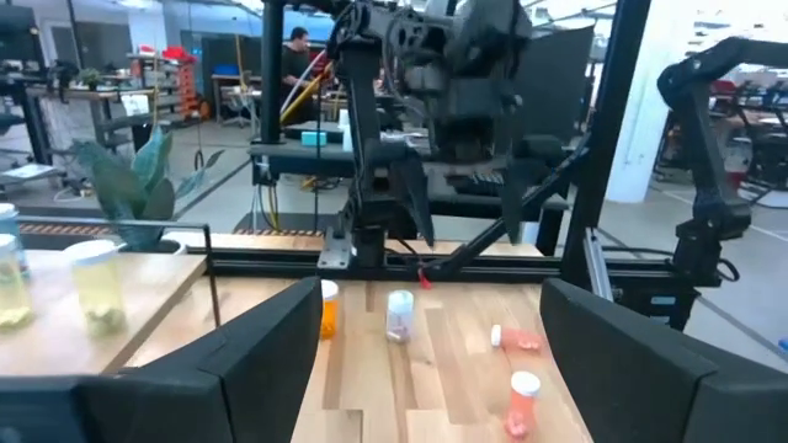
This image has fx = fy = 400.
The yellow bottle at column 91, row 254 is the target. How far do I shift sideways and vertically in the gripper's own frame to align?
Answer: Move 0.203 metres left and 0.047 metres down.
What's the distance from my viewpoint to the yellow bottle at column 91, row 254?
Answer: The depth is 0.249 metres.
